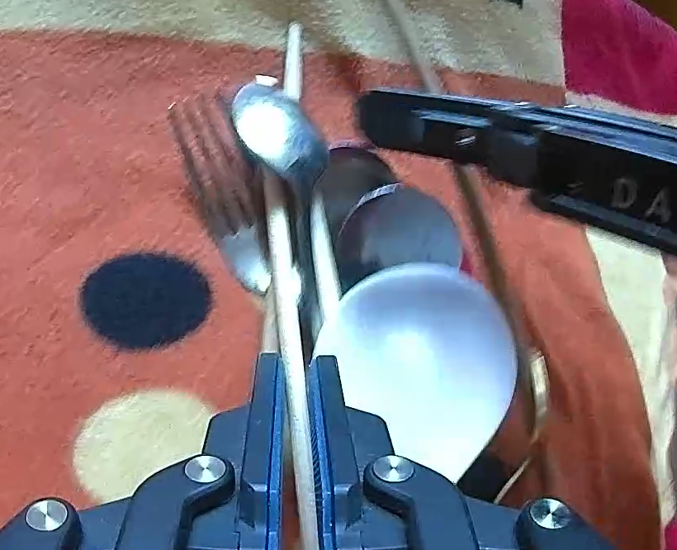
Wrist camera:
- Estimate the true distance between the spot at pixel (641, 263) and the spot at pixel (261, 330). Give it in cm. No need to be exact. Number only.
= 24
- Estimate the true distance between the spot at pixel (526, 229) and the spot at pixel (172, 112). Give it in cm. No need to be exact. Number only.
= 16
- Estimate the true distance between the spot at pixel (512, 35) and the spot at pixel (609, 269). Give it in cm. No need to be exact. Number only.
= 13
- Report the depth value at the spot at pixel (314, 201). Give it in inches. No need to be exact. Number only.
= 6
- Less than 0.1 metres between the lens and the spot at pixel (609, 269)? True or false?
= false
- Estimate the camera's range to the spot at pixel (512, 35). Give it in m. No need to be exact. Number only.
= 0.23
